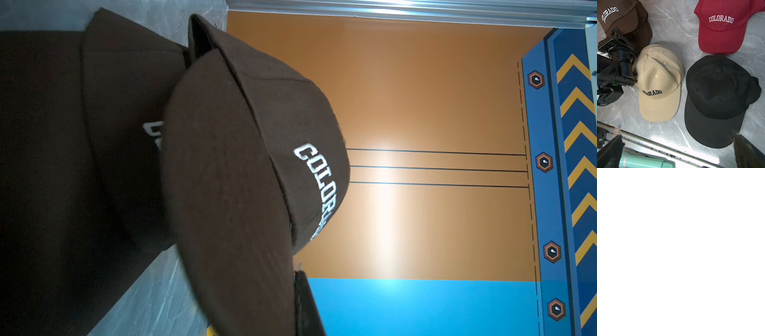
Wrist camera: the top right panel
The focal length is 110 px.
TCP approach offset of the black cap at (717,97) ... 16.4 centimeters.
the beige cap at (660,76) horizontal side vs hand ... Left.
